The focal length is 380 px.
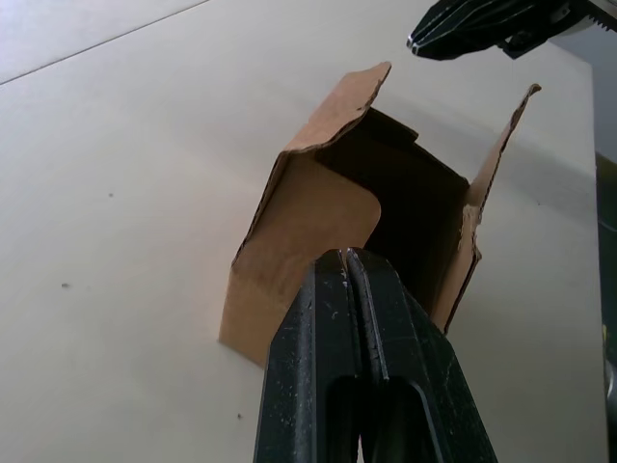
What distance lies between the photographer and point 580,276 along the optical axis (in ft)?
0.852

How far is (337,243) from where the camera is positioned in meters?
0.111

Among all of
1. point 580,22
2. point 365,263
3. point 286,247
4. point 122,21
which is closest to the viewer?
point 365,263

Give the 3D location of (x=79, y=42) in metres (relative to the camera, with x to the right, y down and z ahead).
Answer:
(-0.151, -0.122, 0.246)

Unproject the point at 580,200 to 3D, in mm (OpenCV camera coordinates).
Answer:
(234, -25, 324)

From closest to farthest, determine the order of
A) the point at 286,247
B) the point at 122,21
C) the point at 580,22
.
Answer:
1. the point at 286,247
2. the point at 580,22
3. the point at 122,21

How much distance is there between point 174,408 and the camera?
0.134 m

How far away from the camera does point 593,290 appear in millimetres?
255

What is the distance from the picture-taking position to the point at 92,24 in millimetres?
259

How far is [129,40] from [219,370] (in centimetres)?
24.0

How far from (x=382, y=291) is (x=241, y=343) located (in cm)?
9.9

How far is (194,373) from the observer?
0.142 meters

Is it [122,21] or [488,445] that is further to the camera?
[122,21]

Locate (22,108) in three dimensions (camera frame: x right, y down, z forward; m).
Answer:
(-0.157, -0.066, 0.205)

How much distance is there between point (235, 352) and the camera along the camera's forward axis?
152 millimetres

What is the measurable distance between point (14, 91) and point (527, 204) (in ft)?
1.146

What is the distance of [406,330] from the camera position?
63 millimetres

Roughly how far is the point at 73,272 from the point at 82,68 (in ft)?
0.489

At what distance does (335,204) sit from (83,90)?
19.7cm

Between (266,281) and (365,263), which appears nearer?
(365,263)

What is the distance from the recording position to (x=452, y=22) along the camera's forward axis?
173 millimetres
